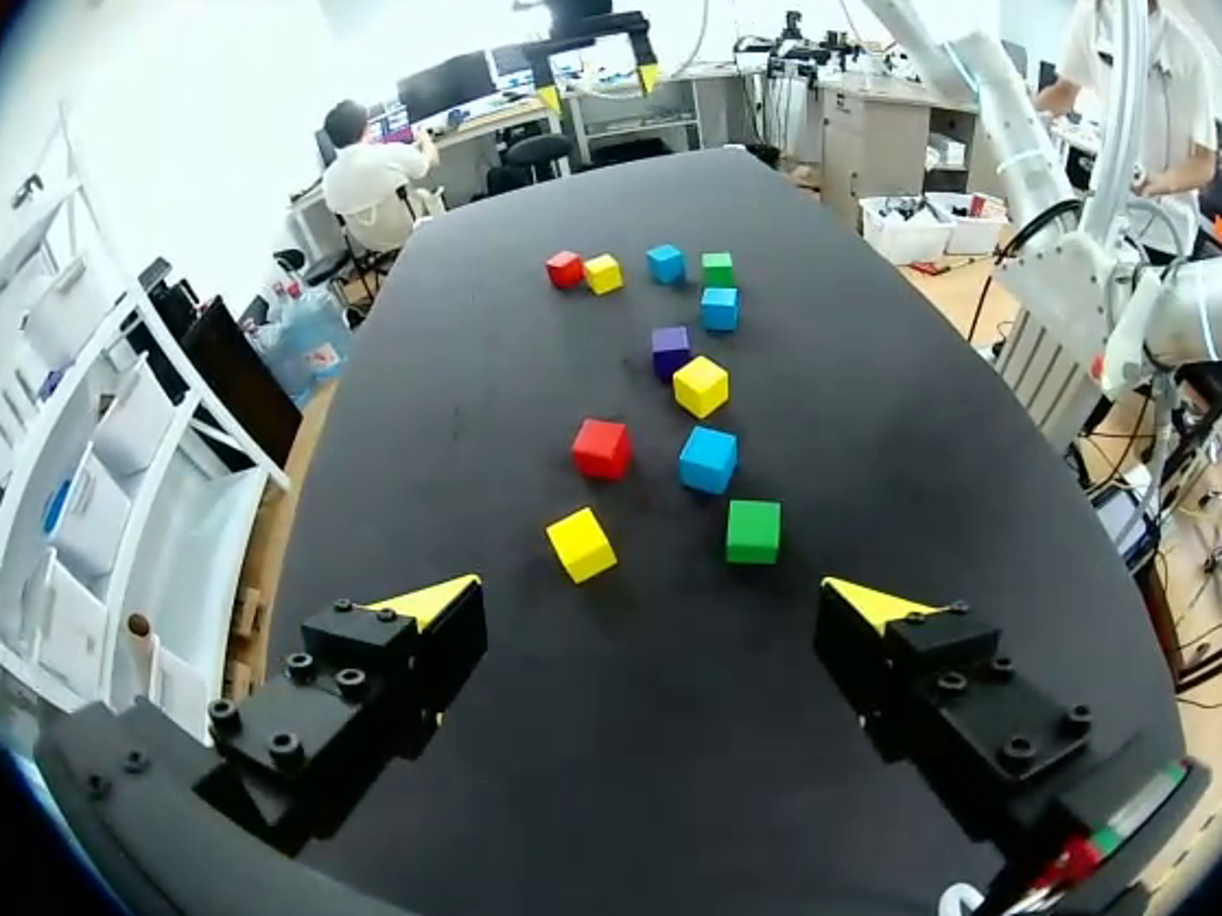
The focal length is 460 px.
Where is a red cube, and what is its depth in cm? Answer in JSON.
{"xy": [600, 444], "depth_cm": 31.6}
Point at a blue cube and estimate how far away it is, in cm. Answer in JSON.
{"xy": [711, 451], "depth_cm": 29.9}
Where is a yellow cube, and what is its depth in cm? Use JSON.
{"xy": [586, 554], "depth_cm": 26.2}
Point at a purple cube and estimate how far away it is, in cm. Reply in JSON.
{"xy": [674, 339], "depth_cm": 38.0}
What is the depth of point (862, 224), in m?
1.865
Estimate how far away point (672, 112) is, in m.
2.498
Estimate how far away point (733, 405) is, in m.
0.362
